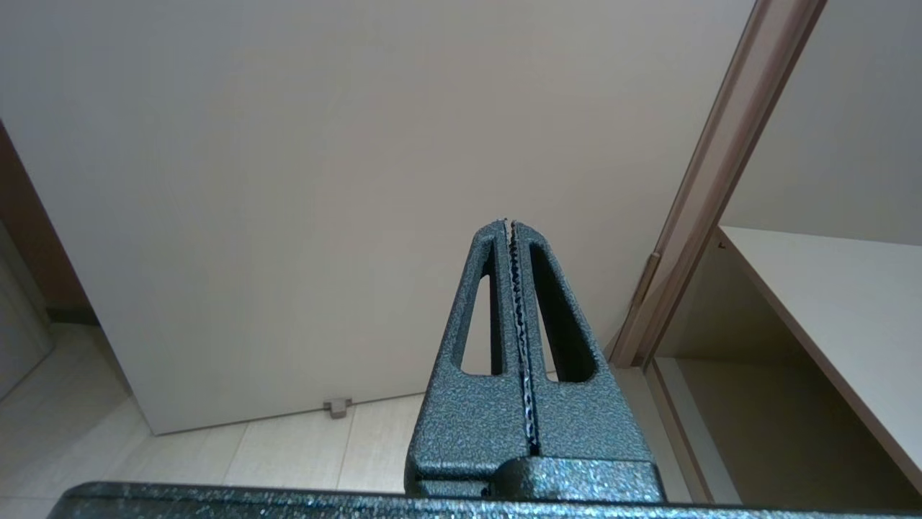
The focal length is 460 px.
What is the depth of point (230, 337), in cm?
71.1
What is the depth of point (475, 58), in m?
0.559
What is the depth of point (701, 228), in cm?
76.5
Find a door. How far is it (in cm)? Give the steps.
Location: (323, 179)
Edges: (50, 216), (665, 216)
Size in the image = 665 - 50 = 615 px
Real size ≈ 85.6 cm
Distance = focal length · real size / size in the image = 460 · 85.6 / 615 = 64.0 cm
